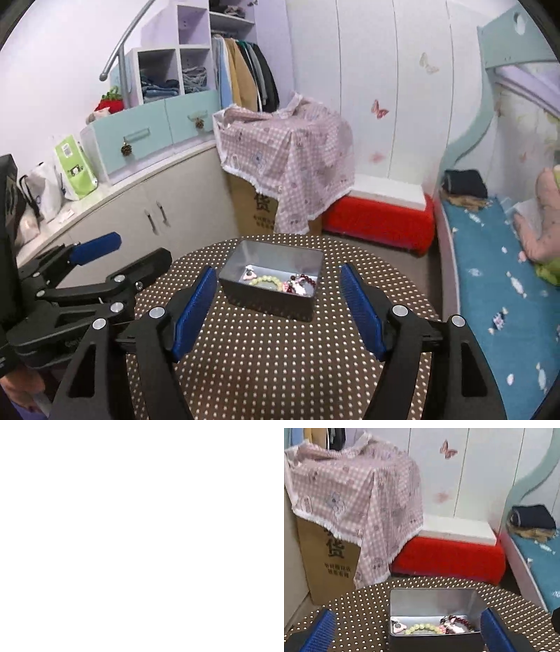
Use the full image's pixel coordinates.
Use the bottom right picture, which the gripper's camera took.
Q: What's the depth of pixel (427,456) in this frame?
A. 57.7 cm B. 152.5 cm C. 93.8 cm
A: B
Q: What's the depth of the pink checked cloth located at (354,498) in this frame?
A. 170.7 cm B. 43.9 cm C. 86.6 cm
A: C
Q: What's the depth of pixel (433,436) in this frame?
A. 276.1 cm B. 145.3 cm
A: B
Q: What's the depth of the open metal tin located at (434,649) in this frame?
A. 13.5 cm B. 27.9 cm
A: B
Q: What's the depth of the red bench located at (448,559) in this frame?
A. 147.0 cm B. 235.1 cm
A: A
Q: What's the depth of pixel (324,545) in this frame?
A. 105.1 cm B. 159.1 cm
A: A
